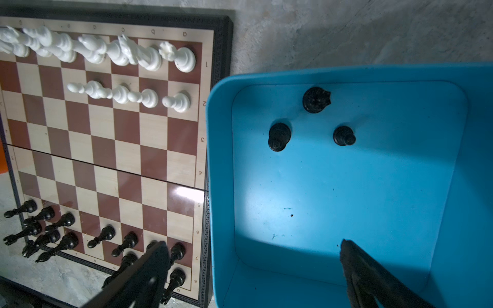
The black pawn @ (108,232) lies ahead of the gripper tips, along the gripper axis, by 82 mm.
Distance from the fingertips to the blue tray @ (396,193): 136 mm.
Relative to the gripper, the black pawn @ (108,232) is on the left.
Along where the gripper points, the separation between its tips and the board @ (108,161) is 105 mm.
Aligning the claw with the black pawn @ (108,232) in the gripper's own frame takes 169 mm left and 85 mm down.
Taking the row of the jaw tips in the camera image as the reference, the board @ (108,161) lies above it.
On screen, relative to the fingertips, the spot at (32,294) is lower.
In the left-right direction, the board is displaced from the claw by 156 mm left.
